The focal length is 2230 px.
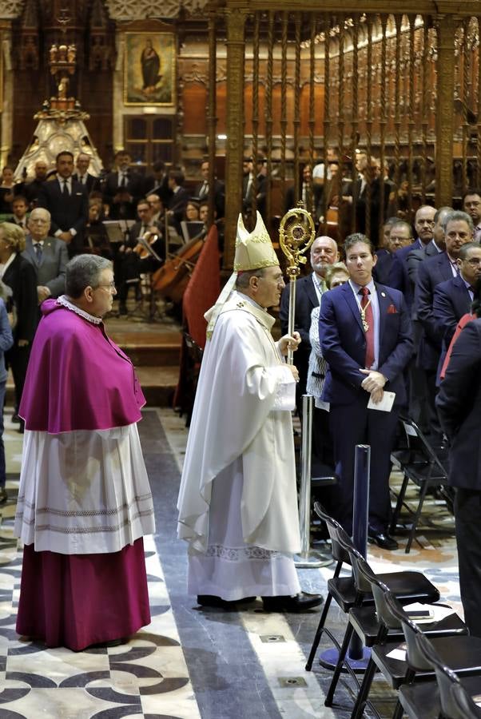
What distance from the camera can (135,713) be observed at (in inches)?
339

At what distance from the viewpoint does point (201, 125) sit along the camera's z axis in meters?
38.7

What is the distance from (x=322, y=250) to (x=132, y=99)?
25.5 m

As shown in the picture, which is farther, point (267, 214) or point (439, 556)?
point (267, 214)

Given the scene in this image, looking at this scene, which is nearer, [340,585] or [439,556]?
[340,585]

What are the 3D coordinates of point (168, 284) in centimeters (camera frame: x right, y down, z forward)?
(-72, -75, 2220)

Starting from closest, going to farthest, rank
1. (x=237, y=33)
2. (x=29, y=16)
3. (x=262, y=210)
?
(x=237, y=33), (x=262, y=210), (x=29, y=16)

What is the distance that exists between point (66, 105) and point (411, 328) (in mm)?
24236

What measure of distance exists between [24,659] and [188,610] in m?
1.44

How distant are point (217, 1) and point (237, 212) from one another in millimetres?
1747

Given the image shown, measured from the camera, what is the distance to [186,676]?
9307 mm

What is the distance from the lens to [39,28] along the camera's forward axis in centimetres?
3860

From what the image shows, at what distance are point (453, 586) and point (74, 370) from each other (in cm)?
295

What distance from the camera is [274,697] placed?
8913mm

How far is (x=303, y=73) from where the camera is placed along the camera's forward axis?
3431 centimetres

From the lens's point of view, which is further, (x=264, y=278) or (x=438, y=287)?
(x=438, y=287)

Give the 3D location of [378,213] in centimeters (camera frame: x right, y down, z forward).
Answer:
(118, -125, 1905)

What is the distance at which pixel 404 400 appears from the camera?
13.0 m

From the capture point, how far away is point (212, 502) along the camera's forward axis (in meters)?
10.6

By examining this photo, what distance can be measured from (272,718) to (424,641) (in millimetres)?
2333

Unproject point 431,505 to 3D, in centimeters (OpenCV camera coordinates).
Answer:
(126, 96, 1473)

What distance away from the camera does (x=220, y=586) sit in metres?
10.6

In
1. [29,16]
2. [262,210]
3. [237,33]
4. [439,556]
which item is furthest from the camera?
[29,16]
